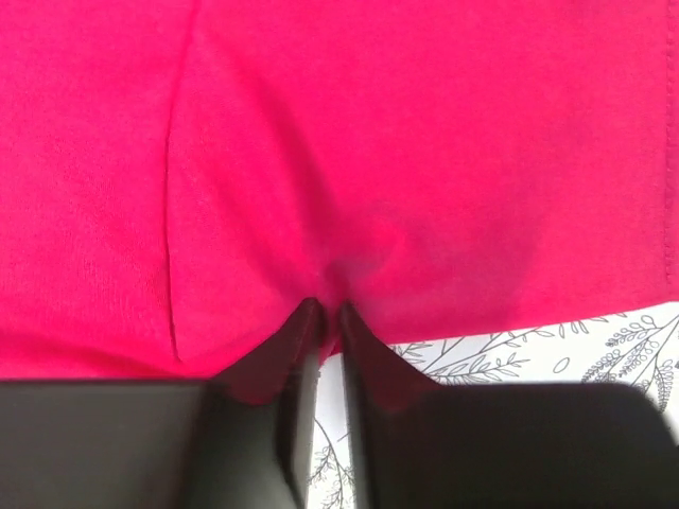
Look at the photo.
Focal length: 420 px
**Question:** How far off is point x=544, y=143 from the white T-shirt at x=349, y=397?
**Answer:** Not in the image.

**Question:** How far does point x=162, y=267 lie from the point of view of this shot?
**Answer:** Approx. 14.6 cm.

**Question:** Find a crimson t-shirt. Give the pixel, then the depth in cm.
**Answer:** x=404, y=160, 12.4 cm

